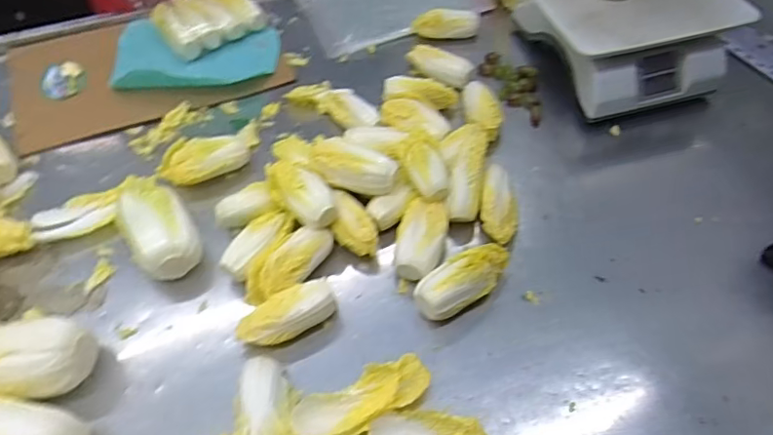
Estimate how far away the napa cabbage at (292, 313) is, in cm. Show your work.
Endpoints: (237, 338), (333, 291)
Actual size ≈ 12.1 cm
Size in pixels = √((333 − 237)² + (338 − 291)²) = 107 px
Focal length ≈ 540 px
Depth = focal length × actual size / size in pixels = 540 × 12.1 / 107 = 61.1 cm
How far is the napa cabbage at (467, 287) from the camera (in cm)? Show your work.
Endpoints: (417, 308), (508, 251)
Actual size ≈ 12.5 cm
Size in pixels = √((508 − 417)² + (308 − 251)²) = 107 px
Depth = focal length × actual size / size in pixels = 540 × 12.5 / 107 = 63.1 cm
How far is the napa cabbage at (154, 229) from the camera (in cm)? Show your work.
Endpoints: (131, 178), (181, 278)
Actual size ≈ 13.9 cm
Size in pixels = √((181 − 131)² + (278 − 178)²) = 112 px
Depth = focal length × actual size / size in pixels = 540 × 13.9 / 112 = 67.0 cm
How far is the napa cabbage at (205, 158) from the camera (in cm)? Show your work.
Endpoints: (158, 171), (251, 151)
Actual size ≈ 13.3 cm
Size in pixels = √((251 − 158)² + (171 − 151)²) = 95 px
Depth = focal length × actual size / size in pixels = 540 × 13.3 / 95 = 75.6 cm
